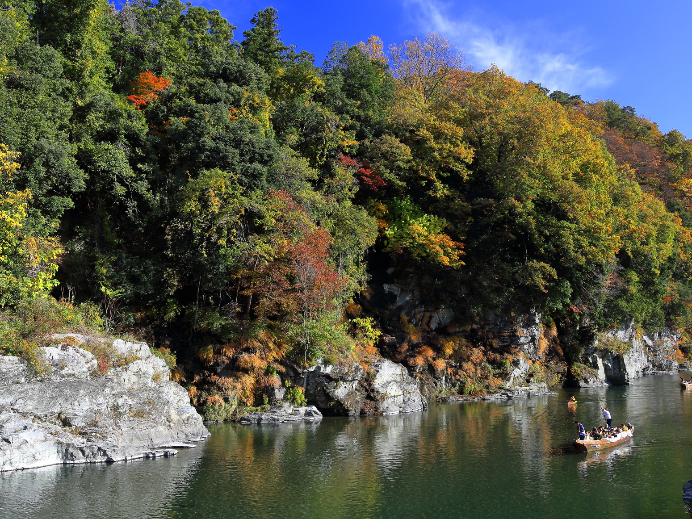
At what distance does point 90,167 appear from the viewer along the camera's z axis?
81.6ft

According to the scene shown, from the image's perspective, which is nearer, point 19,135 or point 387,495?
point 387,495

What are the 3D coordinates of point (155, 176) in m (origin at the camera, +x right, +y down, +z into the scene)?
(-9.83, -4.27, 26.93)

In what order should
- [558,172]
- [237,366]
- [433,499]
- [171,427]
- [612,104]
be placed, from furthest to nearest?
[612,104] > [558,172] > [237,366] > [171,427] > [433,499]

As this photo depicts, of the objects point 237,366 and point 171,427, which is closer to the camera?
point 171,427

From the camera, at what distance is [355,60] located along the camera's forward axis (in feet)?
125

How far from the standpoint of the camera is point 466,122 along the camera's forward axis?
1440 inches

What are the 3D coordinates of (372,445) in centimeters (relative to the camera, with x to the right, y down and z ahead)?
(101, 725, 2055)

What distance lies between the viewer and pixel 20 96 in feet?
73.9

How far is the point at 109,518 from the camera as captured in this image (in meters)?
12.4

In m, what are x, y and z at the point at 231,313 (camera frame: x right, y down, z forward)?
(-5.95, 2.80, 27.20)

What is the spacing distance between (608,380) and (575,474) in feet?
99.1

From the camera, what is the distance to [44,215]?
23.3m

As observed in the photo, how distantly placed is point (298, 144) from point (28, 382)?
20.8 meters

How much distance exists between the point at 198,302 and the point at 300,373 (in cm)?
661

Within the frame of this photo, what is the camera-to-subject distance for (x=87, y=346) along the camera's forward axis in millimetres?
19770

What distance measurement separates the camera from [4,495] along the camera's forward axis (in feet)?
44.8

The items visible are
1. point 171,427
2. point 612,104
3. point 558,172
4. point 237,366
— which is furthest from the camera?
point 612,104

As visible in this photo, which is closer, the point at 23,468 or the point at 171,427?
the point at 23,468

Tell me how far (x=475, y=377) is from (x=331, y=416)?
1192 centimetres

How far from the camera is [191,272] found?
27.5 meters

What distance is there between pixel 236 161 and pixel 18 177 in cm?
967

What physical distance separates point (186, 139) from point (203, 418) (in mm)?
13922
